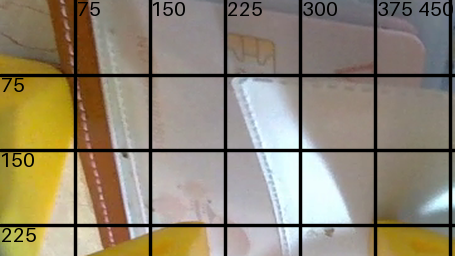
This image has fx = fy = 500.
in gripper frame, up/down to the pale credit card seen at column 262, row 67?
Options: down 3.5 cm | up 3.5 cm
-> up 3.5 cm
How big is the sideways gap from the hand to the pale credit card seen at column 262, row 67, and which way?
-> left 0.5 cm
